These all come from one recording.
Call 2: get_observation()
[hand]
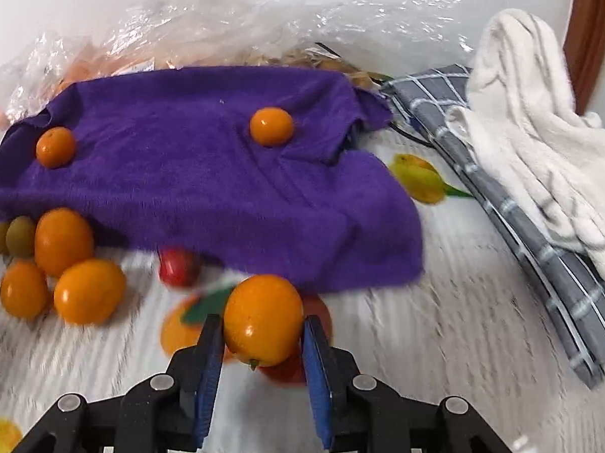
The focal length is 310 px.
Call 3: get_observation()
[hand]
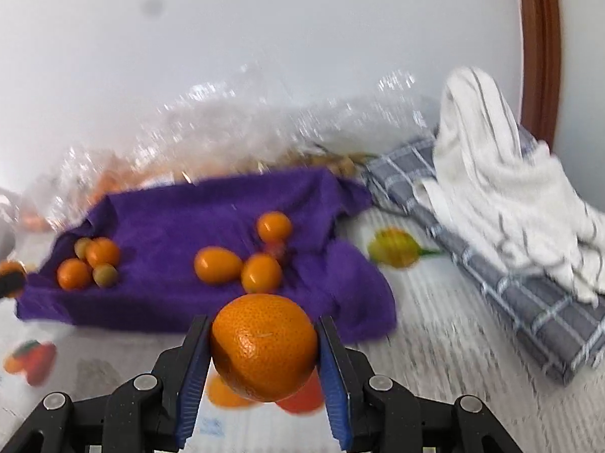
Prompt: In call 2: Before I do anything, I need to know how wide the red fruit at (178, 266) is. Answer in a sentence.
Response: It measures about 0.021 meters.

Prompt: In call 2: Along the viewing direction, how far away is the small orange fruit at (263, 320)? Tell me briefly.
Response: Estimated at 0.103 meters.

